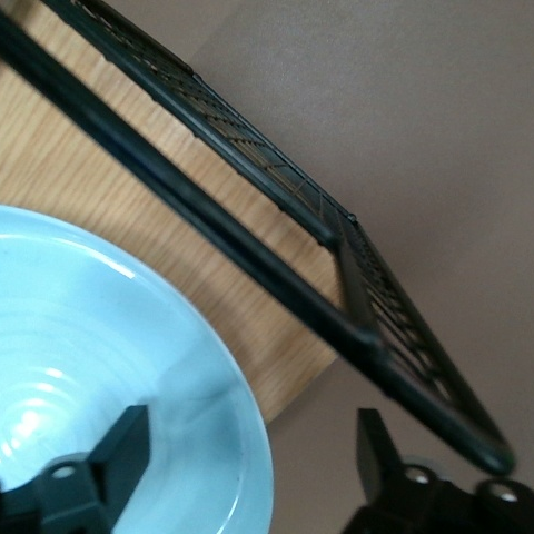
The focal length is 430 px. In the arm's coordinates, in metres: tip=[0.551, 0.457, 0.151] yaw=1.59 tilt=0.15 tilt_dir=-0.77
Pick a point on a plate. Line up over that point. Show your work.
Plate: at (55, 333)
Spot straight below the gripper: (255, 425)
Gap right in the picture ≈ -0.069 m
Gap up in the picture ≈ 0.039 m
Picture right, in the arm's axes = (cos(yaw), sin(yaw)) = (cos(1.59), sin(1.59)) = (-0.019, 1.000)
Picture up, in the arm's axes = (-sin(yaw), cos(yaw)) = (-1.000, -0.019)
Move = gap right · picture right + gap up · picture up = -0.069 · (-0.019, 1.000) + 0.039 · (-1.000, -0.019) = (-0.038, -0.070) m
Target = tip + move = (0.551, 0.457) + (-0.038, -0.070) = (0.513, 0.387) m
Distance to move = √((-0.038)² + (-0.070)²) = 0.080 m
Lined up before the move (within 0.02 m)? 0.080 ≥ 0.02, so no
